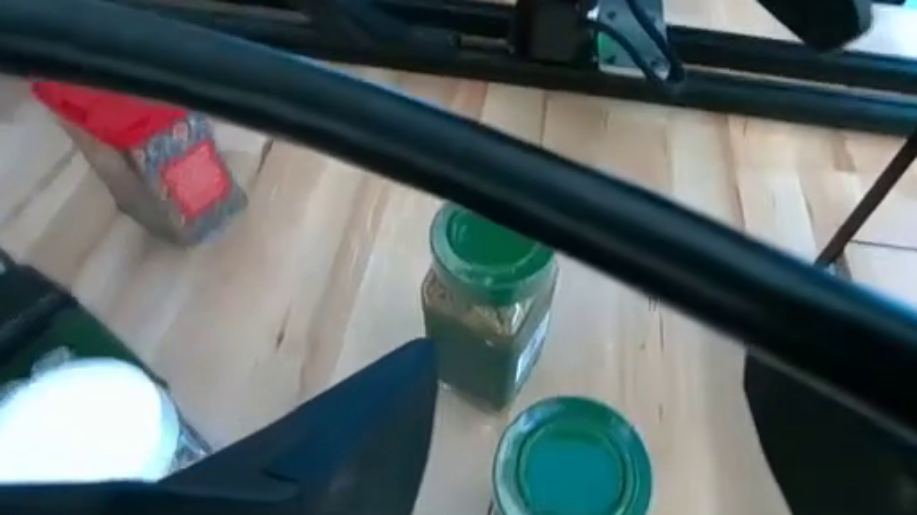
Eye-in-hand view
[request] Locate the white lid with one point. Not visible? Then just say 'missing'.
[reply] (63, 431)
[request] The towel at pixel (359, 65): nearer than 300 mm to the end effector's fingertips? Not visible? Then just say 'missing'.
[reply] missing
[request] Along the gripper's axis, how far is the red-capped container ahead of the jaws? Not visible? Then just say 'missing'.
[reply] Around 167 mm to go.
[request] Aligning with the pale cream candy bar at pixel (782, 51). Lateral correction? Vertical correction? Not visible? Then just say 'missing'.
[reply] missing
